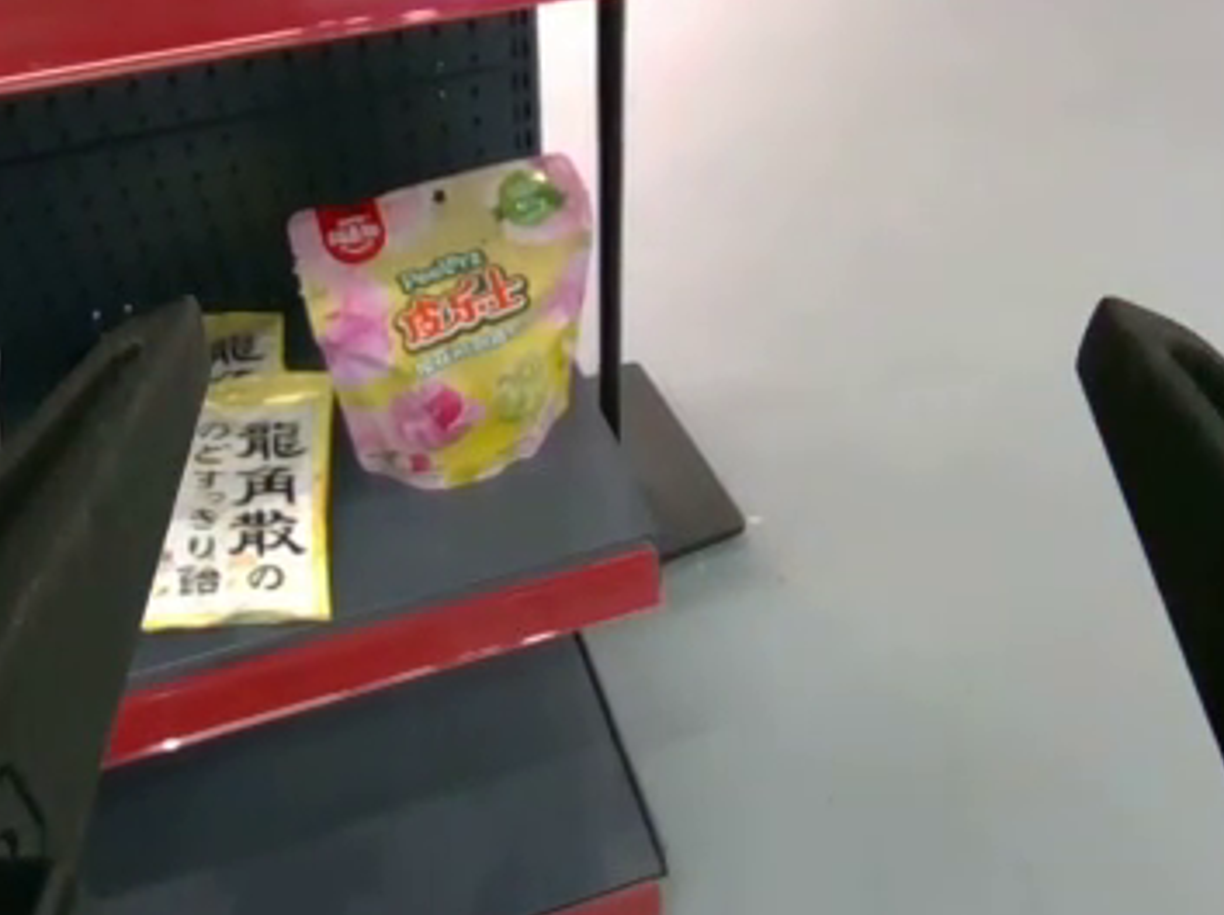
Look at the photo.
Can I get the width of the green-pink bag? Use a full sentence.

Width-wise, the green-pink bag comes in at 6.5 inches.

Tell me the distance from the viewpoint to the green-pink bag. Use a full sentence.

The green-pink bag appears at a camera distance of 26.6 inches.

